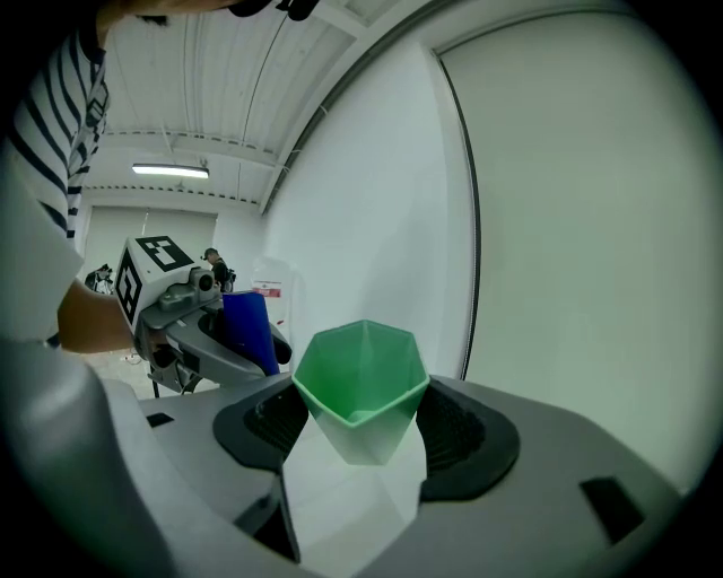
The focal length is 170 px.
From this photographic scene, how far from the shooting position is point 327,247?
80.1 cm

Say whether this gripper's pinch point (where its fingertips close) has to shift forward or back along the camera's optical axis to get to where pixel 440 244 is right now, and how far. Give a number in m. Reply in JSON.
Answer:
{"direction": "forward", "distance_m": 0.251}

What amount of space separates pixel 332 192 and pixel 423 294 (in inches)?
28.49

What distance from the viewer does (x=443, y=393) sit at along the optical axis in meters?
0.06

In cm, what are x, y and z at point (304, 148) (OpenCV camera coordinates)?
(-62.2, -150.4, 149.8)

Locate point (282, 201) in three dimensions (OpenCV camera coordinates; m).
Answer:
(-1.014, -1.102, 1.949)

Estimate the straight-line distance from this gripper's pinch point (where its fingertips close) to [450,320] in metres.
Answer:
0.33

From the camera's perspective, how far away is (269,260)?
3.395 ft

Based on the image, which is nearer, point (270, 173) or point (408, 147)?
point (408, 147)

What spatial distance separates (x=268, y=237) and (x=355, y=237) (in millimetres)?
2509

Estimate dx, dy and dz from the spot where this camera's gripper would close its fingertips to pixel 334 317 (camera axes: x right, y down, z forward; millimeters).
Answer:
(-104, 74, 585)

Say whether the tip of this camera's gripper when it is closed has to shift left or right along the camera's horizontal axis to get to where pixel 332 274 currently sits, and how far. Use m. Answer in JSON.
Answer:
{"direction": "left", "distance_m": 0.120}

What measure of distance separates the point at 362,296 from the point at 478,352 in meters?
0.39

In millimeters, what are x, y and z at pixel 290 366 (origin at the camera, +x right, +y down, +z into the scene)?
(-518, 579, 1131)

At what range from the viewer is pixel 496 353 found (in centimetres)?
35.3

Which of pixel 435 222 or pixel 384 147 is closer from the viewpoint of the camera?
pixel 435 222

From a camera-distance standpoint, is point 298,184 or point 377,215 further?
point 298,184

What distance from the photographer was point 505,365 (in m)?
0.33

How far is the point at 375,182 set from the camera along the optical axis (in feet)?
1.80

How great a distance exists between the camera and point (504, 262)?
36.1 cm

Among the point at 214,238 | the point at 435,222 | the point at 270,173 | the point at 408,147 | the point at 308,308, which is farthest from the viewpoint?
the point at 214,238

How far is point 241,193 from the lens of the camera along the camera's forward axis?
9.034ft

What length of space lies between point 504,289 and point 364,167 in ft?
2.15

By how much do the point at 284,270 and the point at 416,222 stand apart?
954mm

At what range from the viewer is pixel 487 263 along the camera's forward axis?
39.6cm

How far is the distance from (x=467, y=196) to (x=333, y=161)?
2.569ft

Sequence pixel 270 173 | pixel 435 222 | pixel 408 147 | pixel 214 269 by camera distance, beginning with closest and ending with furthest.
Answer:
pixel 435 222 → pixel 408 147 → pixel 214 269 → pixel 270 173
